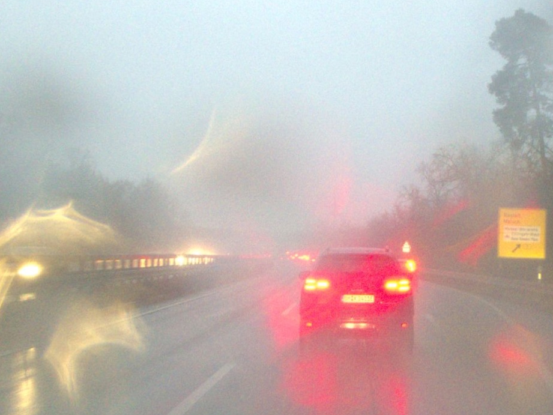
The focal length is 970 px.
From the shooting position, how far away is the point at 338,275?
14027mm

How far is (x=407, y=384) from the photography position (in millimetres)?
13752

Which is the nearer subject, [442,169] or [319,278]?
[319,278]

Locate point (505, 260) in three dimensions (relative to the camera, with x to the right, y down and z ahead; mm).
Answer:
(10643, 2317, 44278)

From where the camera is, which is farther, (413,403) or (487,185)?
(487,185)

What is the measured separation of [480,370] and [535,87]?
41.9 feet

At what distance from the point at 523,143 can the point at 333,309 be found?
32.3 m

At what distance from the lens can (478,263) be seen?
44530 mm

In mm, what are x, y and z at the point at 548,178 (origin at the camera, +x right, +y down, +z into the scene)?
(12565, -1300, 44001)

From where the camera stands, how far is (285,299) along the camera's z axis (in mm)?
14073

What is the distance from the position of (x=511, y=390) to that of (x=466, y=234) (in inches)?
285

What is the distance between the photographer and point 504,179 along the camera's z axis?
1748 inches

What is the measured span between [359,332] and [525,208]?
32097 mm

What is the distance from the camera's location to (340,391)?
1375 centimetres

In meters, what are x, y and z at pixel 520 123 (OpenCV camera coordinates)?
(11.24, -3.73, 44.15)

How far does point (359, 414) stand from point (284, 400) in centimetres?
111

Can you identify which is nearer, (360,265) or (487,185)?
(360,265)

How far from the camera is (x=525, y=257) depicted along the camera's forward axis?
145ft

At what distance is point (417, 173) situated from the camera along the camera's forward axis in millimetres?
45124

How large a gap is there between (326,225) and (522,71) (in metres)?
32.4

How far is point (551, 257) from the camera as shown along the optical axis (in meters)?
44.0
